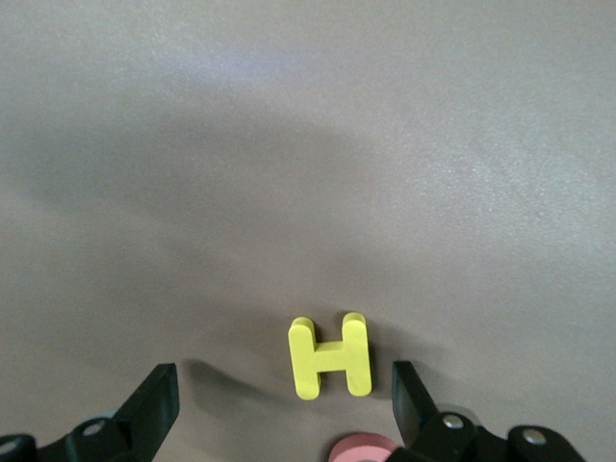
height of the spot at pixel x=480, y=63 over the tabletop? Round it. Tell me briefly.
Measured up from the tabletop, the spot at pixel x=480, y=63 is at 0 cm.
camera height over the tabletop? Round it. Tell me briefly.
The lens's height over the tabletop is 14 cm.
